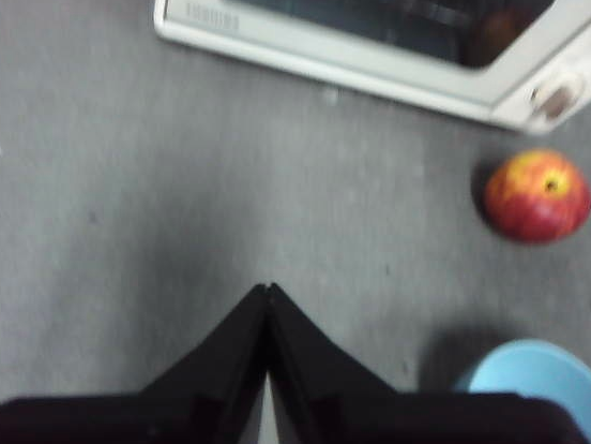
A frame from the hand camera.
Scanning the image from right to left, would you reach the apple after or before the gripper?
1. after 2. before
2.
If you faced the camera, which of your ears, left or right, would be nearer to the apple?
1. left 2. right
1.
